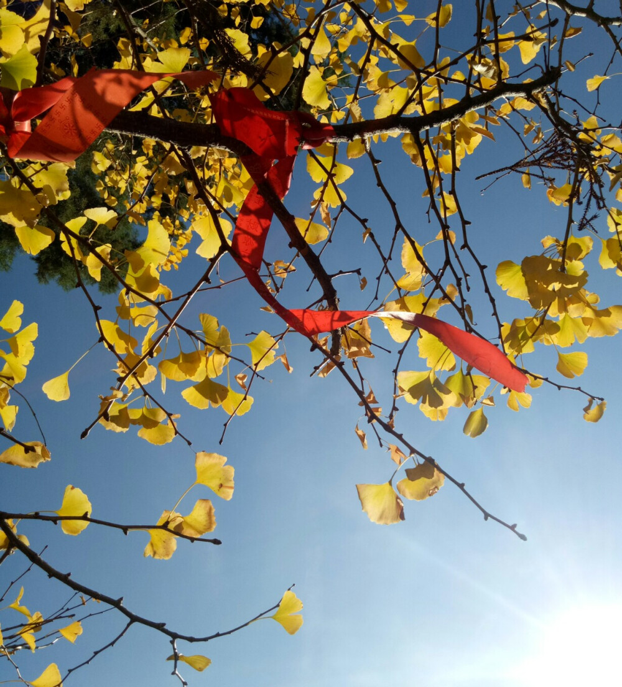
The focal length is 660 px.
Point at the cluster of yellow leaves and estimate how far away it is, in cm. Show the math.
Location: (557, 307)
Edge pixels: (551, 237), (586, 418)
Size in pixels = √((586 − 551)² + (418 − 237)²) = 184 px
Physical size ≈ 23.3 cm
Distance from the camera = focal length × physical size / size in pixels = 660 × 23.3 / 184 = 83.6 cm
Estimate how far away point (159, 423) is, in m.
0.860
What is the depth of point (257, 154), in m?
0.793
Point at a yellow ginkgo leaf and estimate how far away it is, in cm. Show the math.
Location: (74, 508)
Edge pixels: (73, 534), (74, 486)
Size in pixels = √((74 − 73)² + (534 − 486)²) = 48 px
Physical size ≈ 6.3 cm
Distance from the camera = focal length × physical size / size in pixels = 660 × 6.3 / 48 = 86.6 cm
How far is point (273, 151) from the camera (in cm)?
77.7
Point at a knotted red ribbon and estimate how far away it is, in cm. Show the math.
Location: (260, 214)
Edge pixels: (211, 99), (518, 390)
Size in pixels = √((518 − 211)² + (390 − 99)²) = 423 px
Physical size ≈ 48.8 cm
Distance from the camera = focal length × physical size / size in pixels = 660 × 48.8 / 423 = 76.1 cm
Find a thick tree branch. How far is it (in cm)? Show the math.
Location: (341, 130)
Edge pixels: (111, 130), (557, 78)
Size in pixels = √((557 − 111)² + (130 − 78)²) = 449 px
Physical size ≈ 54.7 cm
Distance from the camera = focal length × physical size / size in pixels = 660 × 54.7 / 449 = 80.4 cm
